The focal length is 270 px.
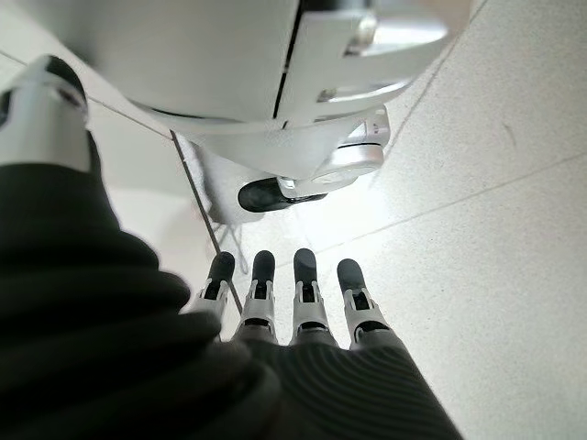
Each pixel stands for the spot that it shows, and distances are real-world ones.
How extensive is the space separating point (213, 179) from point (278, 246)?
0.594 ft

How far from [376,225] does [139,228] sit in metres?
0.41

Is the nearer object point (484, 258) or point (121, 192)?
point (121, 192)

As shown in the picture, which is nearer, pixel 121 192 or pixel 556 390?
pixel 121 192

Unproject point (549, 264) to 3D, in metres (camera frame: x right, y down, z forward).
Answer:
(0.512, 0.080, 0.493)

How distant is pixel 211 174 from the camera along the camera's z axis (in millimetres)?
528

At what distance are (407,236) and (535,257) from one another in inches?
9.10

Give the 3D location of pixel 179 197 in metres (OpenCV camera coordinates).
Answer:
(-0.134, -0.035, 0.400)

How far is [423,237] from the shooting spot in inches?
20.05

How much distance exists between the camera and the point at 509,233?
497 millimetres

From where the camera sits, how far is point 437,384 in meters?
0.51

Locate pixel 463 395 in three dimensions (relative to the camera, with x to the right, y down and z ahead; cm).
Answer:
(36.2, 32.8, 50.7)

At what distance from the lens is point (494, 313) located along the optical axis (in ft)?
1.65

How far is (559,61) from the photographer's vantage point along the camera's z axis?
479 millimetres

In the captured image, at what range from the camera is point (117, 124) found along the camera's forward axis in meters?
0.31

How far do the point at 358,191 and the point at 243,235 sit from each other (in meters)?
0.23

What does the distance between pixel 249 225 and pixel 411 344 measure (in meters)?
0.38

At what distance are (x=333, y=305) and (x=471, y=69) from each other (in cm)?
50.2

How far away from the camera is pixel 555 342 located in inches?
19.47

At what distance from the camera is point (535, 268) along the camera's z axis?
0.49m
